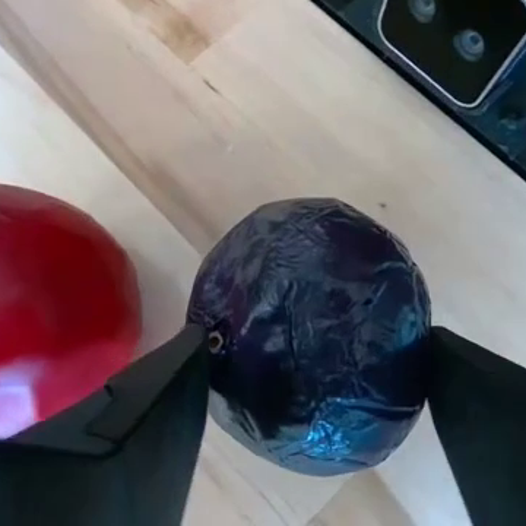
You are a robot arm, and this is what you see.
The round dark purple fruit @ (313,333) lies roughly 2 centimeters from the fingertips.
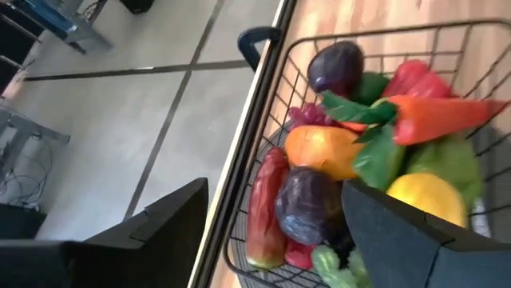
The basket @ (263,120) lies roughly 33 centimeters from the fingertips.
